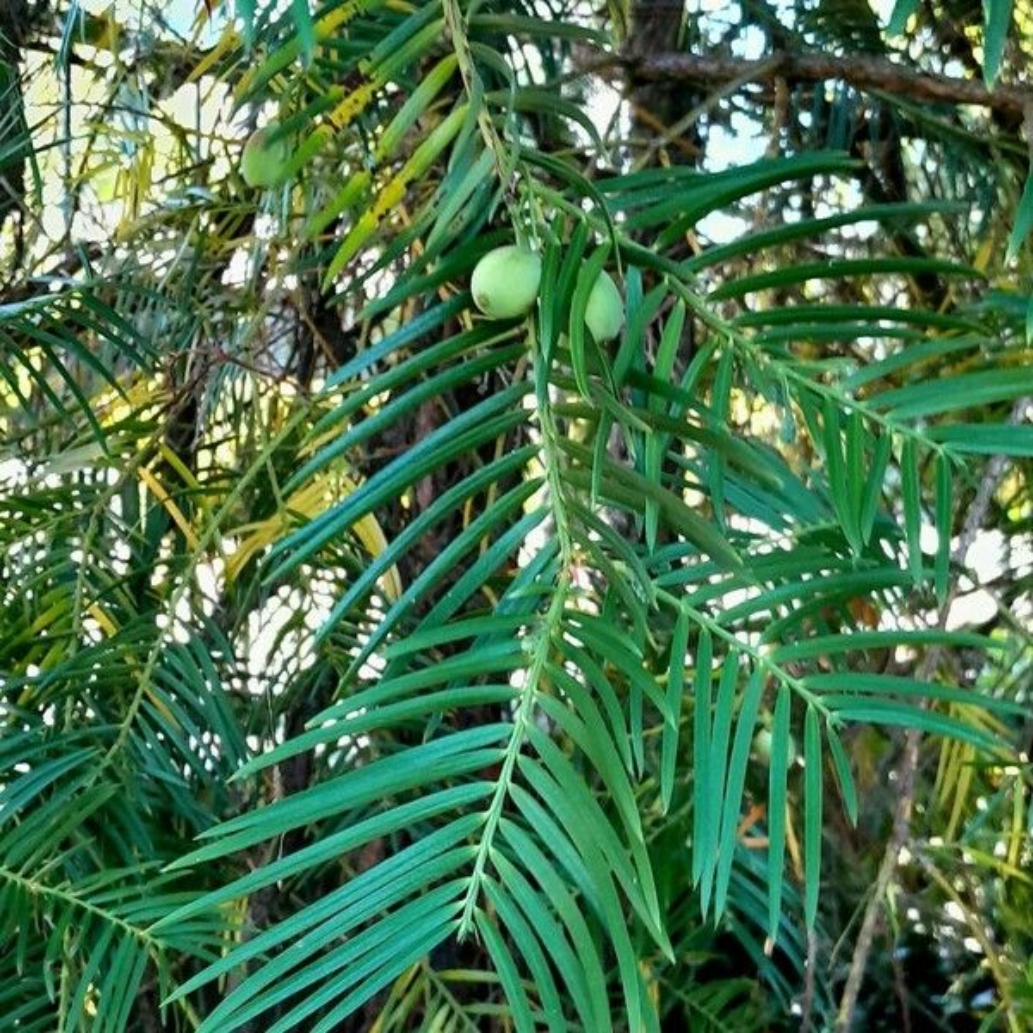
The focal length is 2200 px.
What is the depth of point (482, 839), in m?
0.494
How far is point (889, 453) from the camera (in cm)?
54.1
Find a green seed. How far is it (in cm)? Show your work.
Position in the image: (507, 281)
Opposite edges: (482, 310), (531, 252)
Span in the image = sqrt((531 - 482)**2 + (310 - 252)**2) = 76 px
Physical span ~ 1.8 cm
Depth = focal length * physical span / span in the image = 2200 * 1.8 / 76 = 52.1 cm
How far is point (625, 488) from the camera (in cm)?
52.1
